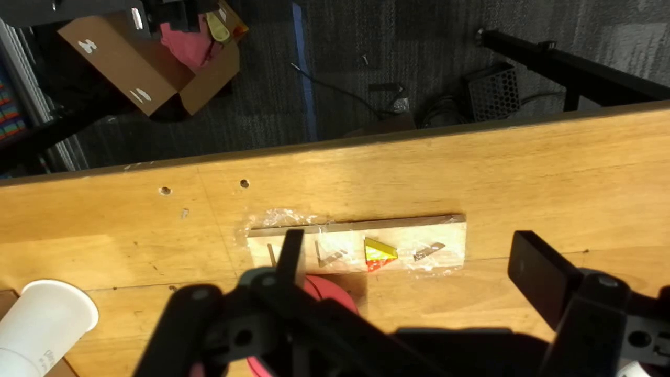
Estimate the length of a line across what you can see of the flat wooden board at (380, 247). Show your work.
Real span ≈ 21.5 cm
Opposite edges: (251, 257), (465, 242)
Span in pixels = √((465 − 251)² + (257 − 242)²) = 215 px
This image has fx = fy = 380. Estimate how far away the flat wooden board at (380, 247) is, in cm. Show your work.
Depth = focal length × real span / span in pixels = 380 × 21.5 / 215 = 38.0 cm
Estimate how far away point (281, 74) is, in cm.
118.8
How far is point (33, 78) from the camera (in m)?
1.124
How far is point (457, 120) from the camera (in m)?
1.222
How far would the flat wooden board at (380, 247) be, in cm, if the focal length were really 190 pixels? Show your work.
Depth = focal length × real span / span in pixels = 190 × 21.5 / 215 = 19.0 cm
